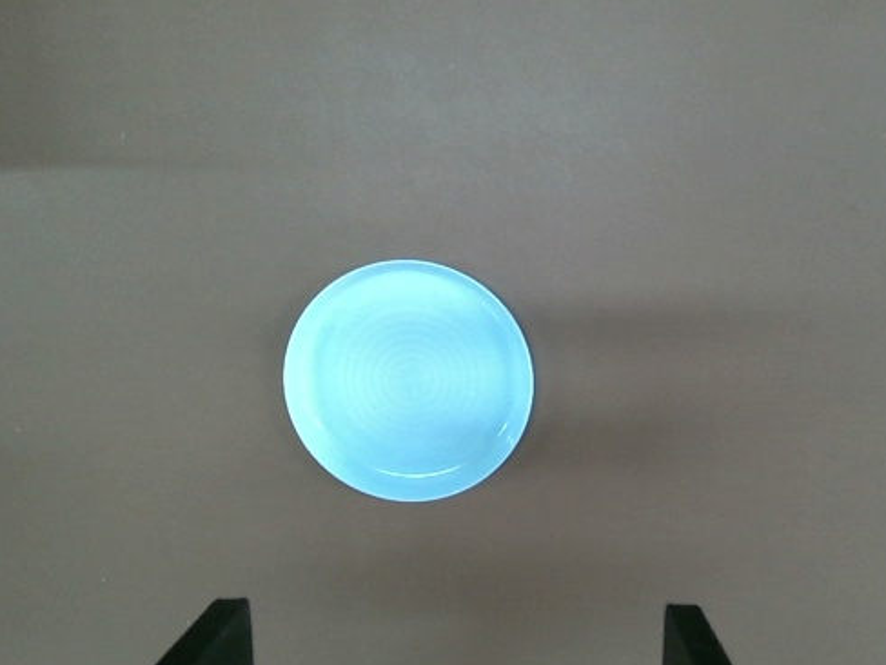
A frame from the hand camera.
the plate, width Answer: 186 mm
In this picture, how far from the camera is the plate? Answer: 530 mm
